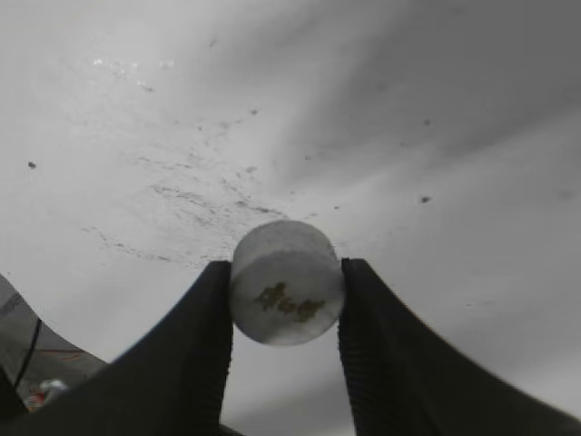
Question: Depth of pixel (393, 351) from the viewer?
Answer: 7.6 cm.

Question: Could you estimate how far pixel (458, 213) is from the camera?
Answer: 15.5 cm.

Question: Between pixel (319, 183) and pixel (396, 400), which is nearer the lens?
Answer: Pixel (396, 400).

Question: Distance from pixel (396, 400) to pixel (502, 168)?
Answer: 10.1 cm.

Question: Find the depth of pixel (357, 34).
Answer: 12.5 cm.

